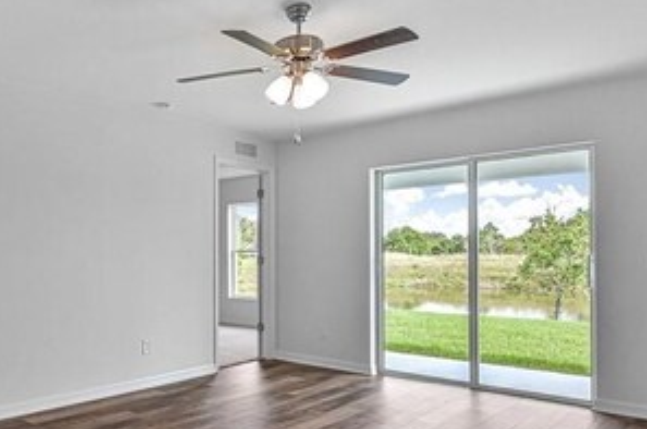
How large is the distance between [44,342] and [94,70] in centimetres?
219

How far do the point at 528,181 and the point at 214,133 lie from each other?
303 centimetres

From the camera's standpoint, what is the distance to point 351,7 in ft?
10.6

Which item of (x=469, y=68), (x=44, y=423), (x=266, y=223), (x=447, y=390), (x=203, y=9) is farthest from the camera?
(x=266, y=223)

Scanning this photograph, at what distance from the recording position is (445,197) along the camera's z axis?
233 inches

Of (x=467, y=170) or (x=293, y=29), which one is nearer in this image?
(x=293, y=29)

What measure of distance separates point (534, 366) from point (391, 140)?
2602 millimetres

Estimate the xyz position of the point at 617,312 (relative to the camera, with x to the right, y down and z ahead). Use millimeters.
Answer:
(2247, 821, 5005)

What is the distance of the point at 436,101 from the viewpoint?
5.39 m

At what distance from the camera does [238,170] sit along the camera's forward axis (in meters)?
6.68

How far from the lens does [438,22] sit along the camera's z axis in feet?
11.8

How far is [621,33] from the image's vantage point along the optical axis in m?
4.06

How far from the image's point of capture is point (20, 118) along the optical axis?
160 inches

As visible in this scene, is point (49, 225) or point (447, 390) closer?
point (49, 225)

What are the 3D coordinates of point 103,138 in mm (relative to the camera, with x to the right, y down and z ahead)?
(-1983, -681, 4698)

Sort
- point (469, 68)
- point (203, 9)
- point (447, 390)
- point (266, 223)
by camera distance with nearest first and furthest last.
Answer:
point (203, 9) → point (469, 68) → point (447, 390) → point (266, 223)

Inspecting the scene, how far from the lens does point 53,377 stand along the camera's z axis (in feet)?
13.4

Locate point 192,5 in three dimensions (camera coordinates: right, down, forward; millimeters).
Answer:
(-742, -1135, 3042)

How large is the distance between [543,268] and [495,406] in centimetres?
131

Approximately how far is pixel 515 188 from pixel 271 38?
2.98 meters

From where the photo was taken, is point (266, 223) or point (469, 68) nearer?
point (469, 68)

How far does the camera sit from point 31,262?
4.03 meters

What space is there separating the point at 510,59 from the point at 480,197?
1606mm
